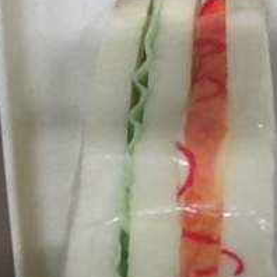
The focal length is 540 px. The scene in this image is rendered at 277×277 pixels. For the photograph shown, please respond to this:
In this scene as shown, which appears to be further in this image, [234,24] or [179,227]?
[234,24]

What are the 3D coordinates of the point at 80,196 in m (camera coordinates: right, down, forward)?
(-0.013, 0.014, 0.133)

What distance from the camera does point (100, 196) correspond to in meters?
0.132

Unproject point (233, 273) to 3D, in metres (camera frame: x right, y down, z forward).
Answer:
(0.021, 0.030, 0.118)

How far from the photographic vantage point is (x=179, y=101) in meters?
0.140

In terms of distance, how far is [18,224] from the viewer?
0.640ft

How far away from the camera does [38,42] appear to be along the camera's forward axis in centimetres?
18.4

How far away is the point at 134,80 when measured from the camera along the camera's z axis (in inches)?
5.76

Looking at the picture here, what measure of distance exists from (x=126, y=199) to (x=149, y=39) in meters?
0.049

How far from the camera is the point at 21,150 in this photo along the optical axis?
192 millimetres

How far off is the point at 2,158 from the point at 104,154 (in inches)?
2.97

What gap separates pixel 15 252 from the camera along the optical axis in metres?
0.199

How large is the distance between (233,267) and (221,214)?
1.2 cm

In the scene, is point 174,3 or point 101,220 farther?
point 174,3

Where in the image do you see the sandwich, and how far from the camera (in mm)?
(183, 202), 126 mm

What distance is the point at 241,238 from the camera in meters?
0.121

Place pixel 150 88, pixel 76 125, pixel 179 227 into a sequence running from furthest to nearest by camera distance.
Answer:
pixel 76 125, pixel 150 88, pixel 179 227
